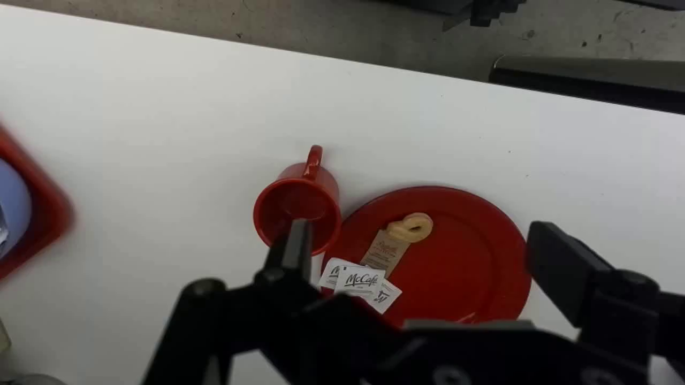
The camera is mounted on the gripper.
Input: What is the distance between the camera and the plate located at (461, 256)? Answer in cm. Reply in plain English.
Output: Maybe 49.5 centimeters.
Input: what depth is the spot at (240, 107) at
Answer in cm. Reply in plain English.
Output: It's roughly 45.1 centimeters from the lens.
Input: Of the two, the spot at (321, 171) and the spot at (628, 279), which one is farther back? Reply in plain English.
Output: That's the spot at (321, 171).
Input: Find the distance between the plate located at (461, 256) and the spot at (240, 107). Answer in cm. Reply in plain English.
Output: They're about 32.3 centimeters apart.
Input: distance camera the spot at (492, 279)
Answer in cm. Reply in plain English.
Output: The camera is 50.2 centimeters from the spot at (492, 279).
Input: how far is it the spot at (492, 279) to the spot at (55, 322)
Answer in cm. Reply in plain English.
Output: I'd say 62.3 centimeters.
